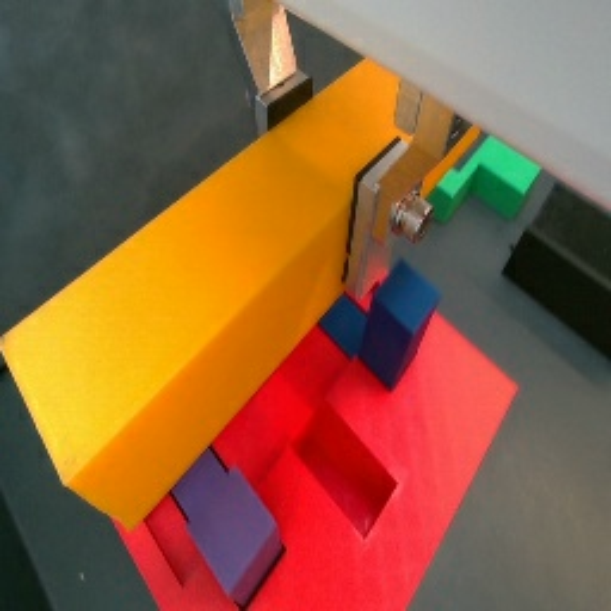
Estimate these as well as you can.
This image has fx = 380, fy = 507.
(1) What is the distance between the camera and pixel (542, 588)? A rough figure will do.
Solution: Roughly 25 cm from the viewpoint.
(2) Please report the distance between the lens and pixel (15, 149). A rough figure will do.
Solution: Pixel (15, 149) sits about 31 cm away.
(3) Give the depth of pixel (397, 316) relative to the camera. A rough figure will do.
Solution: Depth: 21 cm.
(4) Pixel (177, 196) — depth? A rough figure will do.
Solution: Looks like 39 cm.
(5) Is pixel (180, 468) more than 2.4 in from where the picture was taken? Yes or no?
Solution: Yes.
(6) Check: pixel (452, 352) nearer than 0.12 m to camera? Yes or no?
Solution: No.
